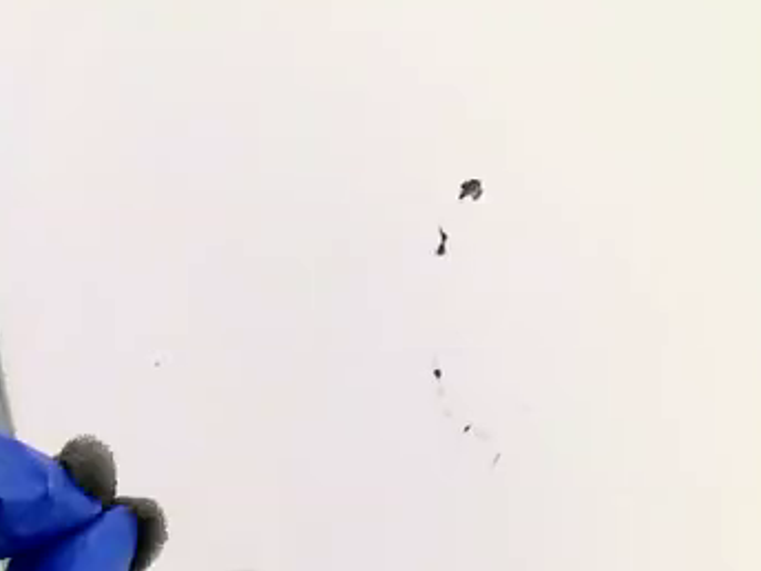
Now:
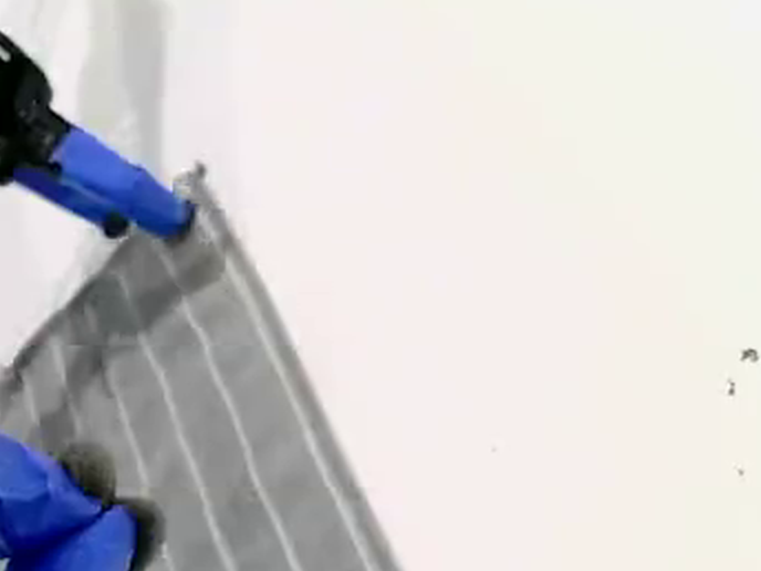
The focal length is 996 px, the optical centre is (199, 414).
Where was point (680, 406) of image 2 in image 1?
[373, 276]
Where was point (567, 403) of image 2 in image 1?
[239, 286]
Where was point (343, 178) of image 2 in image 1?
[59, 19]
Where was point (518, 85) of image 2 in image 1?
out of view
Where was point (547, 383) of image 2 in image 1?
[221, 259]
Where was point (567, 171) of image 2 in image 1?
out of view
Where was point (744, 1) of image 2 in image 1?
out of view
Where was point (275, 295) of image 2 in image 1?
out of view
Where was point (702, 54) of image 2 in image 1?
out of view
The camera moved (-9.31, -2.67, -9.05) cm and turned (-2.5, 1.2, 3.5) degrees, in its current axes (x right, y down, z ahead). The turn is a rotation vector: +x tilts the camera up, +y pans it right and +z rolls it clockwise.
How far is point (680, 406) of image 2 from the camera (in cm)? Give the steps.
Same point in image 1: (373, 276)
Lens distortion: small
With the camera's turn undone = (373, 276) rotated by (2.5, -1.2, -3.5) degrees = (343, 222)
Disparity in x = 343 - 680 = -337 px
Pixels from centre = 343 - 199 = 144 px
Depth = (focal length * move right - pixels from centre * move ahead) / disparity = (996 * (-9.31) - 144 * (-9.05)) / (-337) = (-9272.76 - (-1303.2)) / (-337) = -7969.56 / (-337) = 23.6 cm
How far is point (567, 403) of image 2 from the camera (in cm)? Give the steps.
Same point in image 1: (239, 286)
Lens distortion: small
With the camera's turn undone = (239, 286) rotated by (2.5, -1.2, -3.5) degrees = (209, 240)
Disparity in x = 209 - 567 = -358 px
Pixels from centre = 209 - 199 = 10 px
Depth = (focal length * move right - pixels from centre * move ahead) / disparity = (996 * (-9.31) - 10 * (-9.05)) / (-358) = (-9272.76 - (-90.5)) / (-358) = -9182.26 / (-358) = 25.6 cm
